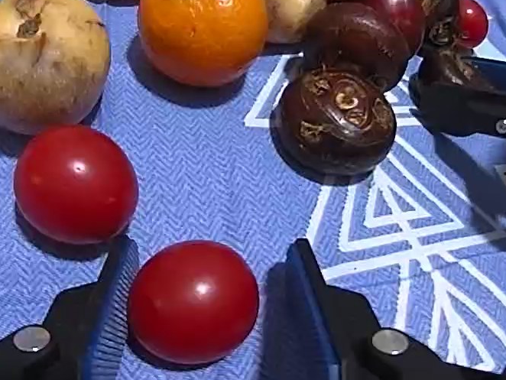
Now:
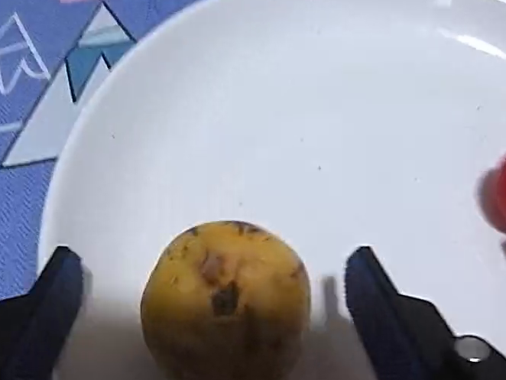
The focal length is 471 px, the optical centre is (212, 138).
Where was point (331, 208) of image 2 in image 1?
out of view
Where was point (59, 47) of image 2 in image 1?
out of view
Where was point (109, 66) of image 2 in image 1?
out of view
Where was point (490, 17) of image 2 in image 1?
out of view
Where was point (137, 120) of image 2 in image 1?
out of view
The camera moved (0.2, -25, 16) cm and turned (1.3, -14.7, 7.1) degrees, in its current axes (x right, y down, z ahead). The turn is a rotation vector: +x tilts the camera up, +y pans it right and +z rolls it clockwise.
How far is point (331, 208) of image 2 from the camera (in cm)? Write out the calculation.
Same point in image 1: out of view, so can't triangulate
Estimated depth ≈ 16.4 cm
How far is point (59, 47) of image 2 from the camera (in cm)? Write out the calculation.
Same point in image 1: out of view, so can't triangulate
Estimated depth ≈ 23.6 cm
